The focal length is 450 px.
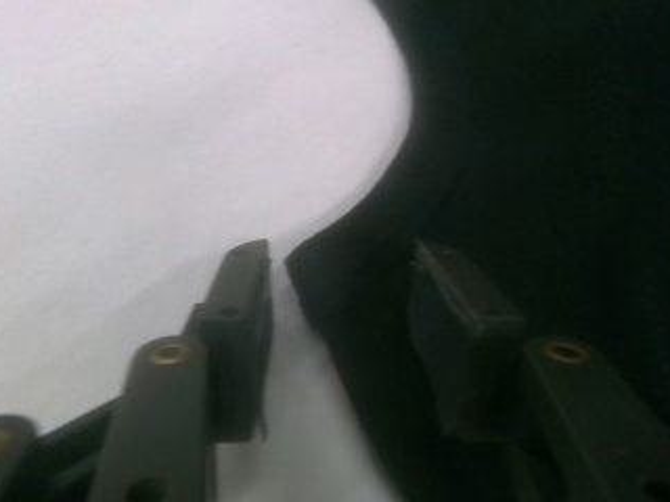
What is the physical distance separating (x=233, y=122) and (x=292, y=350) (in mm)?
74

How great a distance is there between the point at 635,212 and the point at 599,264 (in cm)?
2.5

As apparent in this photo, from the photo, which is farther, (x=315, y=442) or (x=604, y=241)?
(x=604, y=241)

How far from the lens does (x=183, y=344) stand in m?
0.066

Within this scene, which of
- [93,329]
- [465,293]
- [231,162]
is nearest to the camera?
[465,293]

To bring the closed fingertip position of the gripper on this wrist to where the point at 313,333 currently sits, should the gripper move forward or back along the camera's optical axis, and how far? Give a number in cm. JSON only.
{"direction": "back", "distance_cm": 1.9}

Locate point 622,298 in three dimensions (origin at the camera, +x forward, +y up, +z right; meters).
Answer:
(0.109, -0.011, 0.065)

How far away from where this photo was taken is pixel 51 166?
0.383ft

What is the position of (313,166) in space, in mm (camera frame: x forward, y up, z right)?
(129, 24, -7)

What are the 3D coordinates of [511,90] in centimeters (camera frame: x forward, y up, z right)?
(14.2, 4.9, 5.3)

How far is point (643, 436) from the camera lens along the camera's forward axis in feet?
0.184

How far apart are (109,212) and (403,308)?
0.078 m

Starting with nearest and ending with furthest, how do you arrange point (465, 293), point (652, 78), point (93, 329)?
1. point (465, 293)
2. point (93, 329)
3. point (652, 78)

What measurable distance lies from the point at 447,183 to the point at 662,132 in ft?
0.261

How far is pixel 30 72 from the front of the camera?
0.423 feet

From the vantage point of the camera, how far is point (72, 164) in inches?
4.65

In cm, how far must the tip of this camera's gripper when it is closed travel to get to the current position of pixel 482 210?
3.9

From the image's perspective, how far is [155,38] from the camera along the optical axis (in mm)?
142

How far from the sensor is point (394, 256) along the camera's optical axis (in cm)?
10.3

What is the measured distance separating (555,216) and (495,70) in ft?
0.182

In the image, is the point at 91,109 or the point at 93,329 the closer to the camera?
the point at 93,329

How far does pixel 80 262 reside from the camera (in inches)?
4.21

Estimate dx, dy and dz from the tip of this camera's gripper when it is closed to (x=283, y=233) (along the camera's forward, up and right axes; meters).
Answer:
(0.005, 0.011, -0.014)

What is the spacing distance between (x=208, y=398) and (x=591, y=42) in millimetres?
169

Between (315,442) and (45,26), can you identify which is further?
(45,26)

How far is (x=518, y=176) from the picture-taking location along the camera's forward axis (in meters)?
0.123

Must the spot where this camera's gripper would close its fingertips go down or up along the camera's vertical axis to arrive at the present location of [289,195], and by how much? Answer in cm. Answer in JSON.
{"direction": "up", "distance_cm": 2.2}
